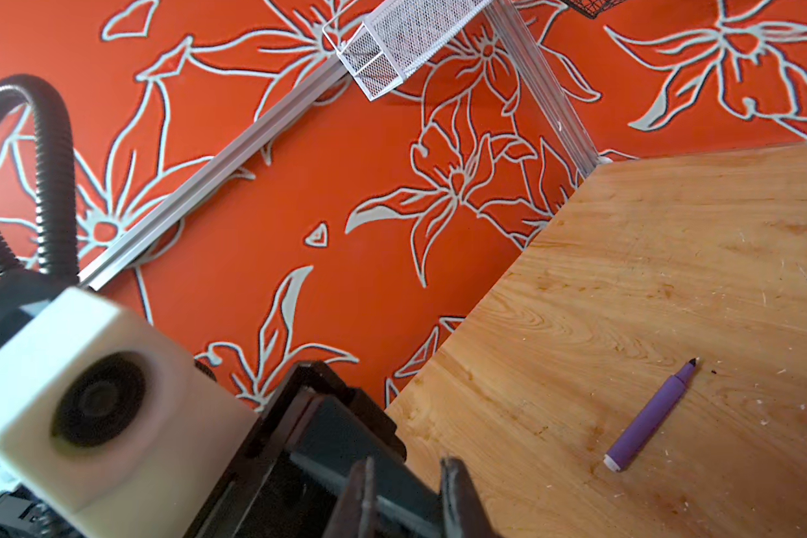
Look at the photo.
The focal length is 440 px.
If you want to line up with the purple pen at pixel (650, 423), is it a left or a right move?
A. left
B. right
B
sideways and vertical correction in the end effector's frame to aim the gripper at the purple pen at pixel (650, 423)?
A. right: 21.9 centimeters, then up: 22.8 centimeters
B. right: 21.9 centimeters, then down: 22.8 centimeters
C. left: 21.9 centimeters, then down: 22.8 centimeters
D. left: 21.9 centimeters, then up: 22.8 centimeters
B
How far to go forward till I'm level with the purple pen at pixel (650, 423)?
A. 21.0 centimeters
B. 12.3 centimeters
A
